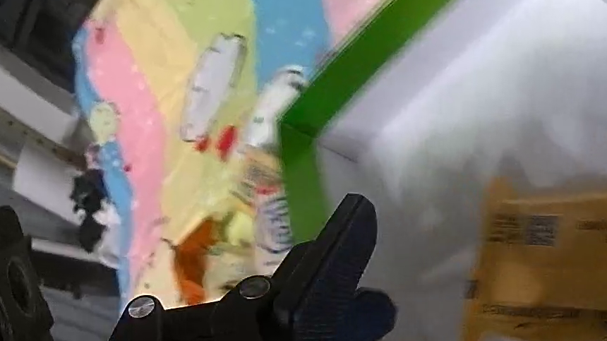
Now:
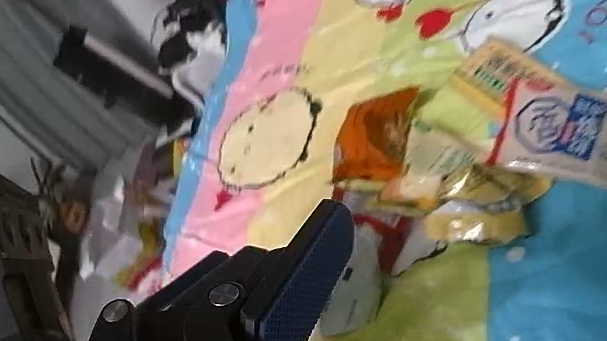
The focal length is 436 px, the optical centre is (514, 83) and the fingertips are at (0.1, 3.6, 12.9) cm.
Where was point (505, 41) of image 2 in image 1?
[254, 147]
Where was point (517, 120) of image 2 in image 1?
[259, 227]
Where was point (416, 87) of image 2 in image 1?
[211, 216]
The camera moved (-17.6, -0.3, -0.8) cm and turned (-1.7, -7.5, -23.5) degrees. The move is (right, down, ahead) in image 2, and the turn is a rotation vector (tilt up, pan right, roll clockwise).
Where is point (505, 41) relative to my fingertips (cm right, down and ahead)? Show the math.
Match in image 1: (254, 147)
Lens distortion: too large to triangulate
Depth by eye ≈ 36.9 cm
Right of the camera = (x − centre x) × depth ÷ focal length = (505 − 514) × 36.9 ÷ 436 = -0.8 cm
Down from the camera = (y − centre y) × depth ÷ focal length = (41 − 83) × 36.9 ÷ 436 = -3.6 cm
From the fingertips = (right, down, depth) − fingertips = (-0.8, -3.6, 36.9) − (0.1, 3.6, 12.9) = (-0.9, -7.2, 24.0) cm
Between the fingers? no
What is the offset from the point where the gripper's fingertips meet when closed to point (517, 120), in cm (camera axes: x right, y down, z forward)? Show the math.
Match in image 1: (259, 227)
Lens distortion: too large to triangulate
Depth by eye ≈ 29.8 cm
Right of the camera = (x − centre x) × depth ÷ focal length = (517 − 514) × 29.8 ÷ 436 = 0.2 cm
Down from the camera = (y − centre y) × depth ÷ focal length = (120 − 83) × 29.8 ÷ 436 = 2.5 cm
From the fingertips = (right, down, depth) − fingertips = (0.2, 2.5, 29.8) − (0.1, 3.6, 12.9) = (0.1, -1.1, 16.9) cm
Between the fingers? no
